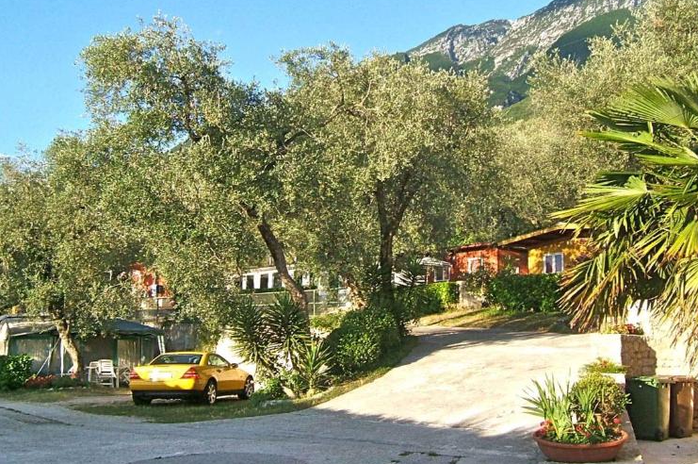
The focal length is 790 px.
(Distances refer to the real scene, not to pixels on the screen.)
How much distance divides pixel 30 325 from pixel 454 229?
17.1 m

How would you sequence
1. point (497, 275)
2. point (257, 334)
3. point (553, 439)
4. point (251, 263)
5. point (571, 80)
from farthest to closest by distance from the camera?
point (497, 275) > point (571, 80) > point (251, 263) > point (257, 334) > point (553, 439)

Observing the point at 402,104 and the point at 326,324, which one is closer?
the point at 402,104

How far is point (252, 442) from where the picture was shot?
11667 mm

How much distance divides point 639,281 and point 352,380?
11.7 m

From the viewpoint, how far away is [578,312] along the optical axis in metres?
6.52

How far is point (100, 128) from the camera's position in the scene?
1834 centimetres

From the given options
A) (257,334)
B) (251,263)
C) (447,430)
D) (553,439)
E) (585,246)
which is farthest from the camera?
(251,263)

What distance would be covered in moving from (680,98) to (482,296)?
90.8ft

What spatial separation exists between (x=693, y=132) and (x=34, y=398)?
19071 millimetres

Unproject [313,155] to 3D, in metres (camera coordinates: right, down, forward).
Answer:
(-0.77, -1.67, 17.23)

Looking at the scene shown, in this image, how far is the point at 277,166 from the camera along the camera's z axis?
16.8 m

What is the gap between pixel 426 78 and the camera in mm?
20321

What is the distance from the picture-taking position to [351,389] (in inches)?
660

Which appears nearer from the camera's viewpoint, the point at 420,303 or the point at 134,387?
the point at 134,387

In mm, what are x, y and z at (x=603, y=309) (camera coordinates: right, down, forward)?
(2126, 650, 6491)

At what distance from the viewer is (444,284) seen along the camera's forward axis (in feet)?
118

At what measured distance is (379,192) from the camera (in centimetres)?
2003

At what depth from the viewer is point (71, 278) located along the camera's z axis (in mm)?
25014

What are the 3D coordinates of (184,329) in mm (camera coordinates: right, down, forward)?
(-7064, 4188, 34308)

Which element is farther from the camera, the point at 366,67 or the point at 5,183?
the point at 5,183

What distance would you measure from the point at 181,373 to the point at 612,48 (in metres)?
17.7

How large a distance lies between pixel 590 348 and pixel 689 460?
7.83 metres
